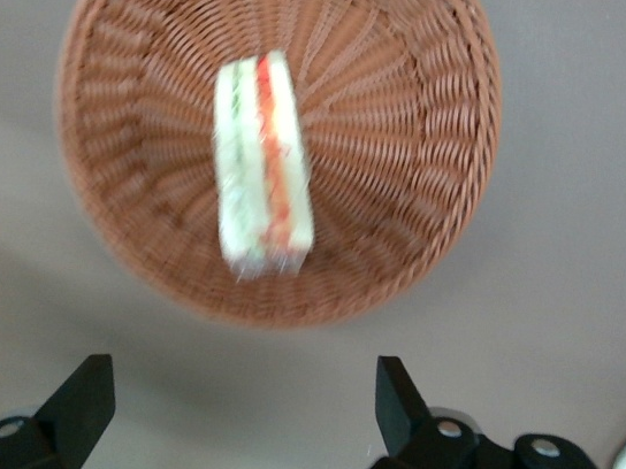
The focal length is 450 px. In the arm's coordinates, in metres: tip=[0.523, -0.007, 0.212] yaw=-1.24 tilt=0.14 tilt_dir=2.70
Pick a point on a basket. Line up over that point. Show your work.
Basket: at (376, 18)
Going straight down, the gripper lands at: (289, 215)
Gap right in the image ≈ 0.064 m
Gap up in the image ≈ 0.147 m
Image right, in the arm's axes = (cos(yaw), sin(yaw)) = (cos(-1.24), sin(-1.24)) = (0.325, -0.946)
Image up, in the arm's axes = (-sin(yaw), cos(yaw)) = (0.946, 0.325)
Move = gap right × image right + gap up × image up = 0.064 × (0.325, -0.946) + 0.147 × (0.946, 0.325) = (0.160, -0.013) m
New position = tip + move = (0.523, -0.007) + (0.160, -0.013) = (0.683, -0.020) m
Distance to move = √(0.160² + (-0.013)²) = 0.161 m
Lined up before the move (within 0.02 m)? 0.161 ≥ 0.02, so no
